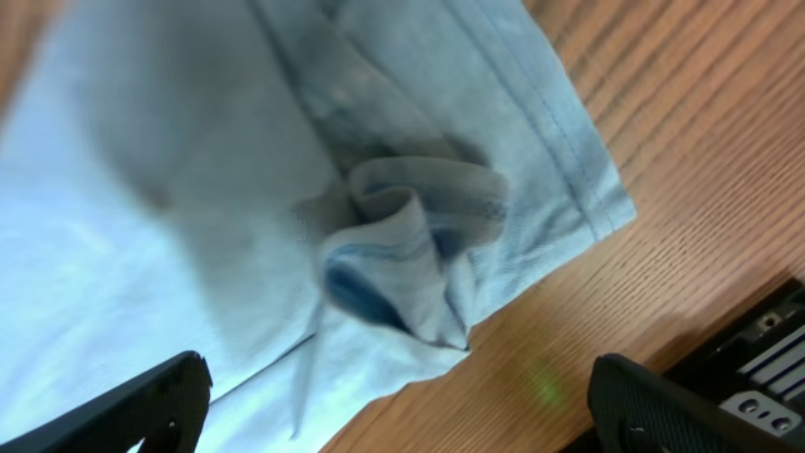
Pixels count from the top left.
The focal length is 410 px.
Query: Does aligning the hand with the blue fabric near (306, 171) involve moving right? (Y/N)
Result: N
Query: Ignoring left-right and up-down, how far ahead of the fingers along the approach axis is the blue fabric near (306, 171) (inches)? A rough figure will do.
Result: Approximately 2 in.
